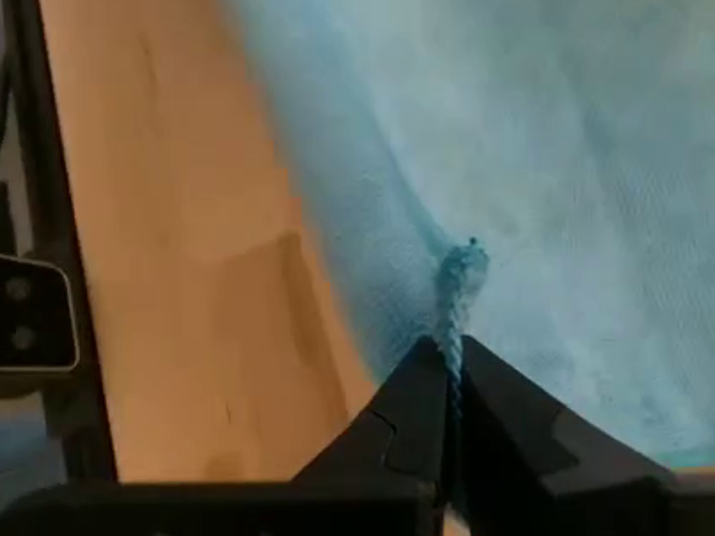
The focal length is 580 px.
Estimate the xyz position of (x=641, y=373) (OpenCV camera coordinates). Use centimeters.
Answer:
(8.3, 3.1, 16.3)

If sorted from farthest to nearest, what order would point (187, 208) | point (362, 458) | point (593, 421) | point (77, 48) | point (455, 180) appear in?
point (77, 48) > point (187, 208) > point (455, 180) > point (593, 421) > point (362, 458)

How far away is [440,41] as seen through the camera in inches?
7.79

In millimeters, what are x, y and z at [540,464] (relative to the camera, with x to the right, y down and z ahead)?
(20, 21, 60)

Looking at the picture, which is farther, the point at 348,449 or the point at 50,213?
the point at 50,213

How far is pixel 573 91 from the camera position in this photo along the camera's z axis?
0.183 m

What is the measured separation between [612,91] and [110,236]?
0.199m

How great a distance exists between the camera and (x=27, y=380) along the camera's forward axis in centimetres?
20.5

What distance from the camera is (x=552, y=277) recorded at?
0.174m

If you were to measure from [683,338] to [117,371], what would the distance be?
20.0cm

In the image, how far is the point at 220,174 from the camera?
23.0 cm

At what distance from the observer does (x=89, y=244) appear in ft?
0.805

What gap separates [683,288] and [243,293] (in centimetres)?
14.8

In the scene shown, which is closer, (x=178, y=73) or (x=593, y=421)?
(x=593, y=421)

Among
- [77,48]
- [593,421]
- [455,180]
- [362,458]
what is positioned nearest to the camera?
[362,458]

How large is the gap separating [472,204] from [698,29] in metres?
0.091

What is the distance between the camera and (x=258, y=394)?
207mm

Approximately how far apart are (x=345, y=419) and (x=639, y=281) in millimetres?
104

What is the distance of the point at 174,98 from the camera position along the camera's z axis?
24.5 centimetres

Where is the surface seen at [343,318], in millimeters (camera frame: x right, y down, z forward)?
(-5, 18, 202)

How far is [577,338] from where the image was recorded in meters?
0.169

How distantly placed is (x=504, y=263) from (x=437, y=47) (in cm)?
8.0
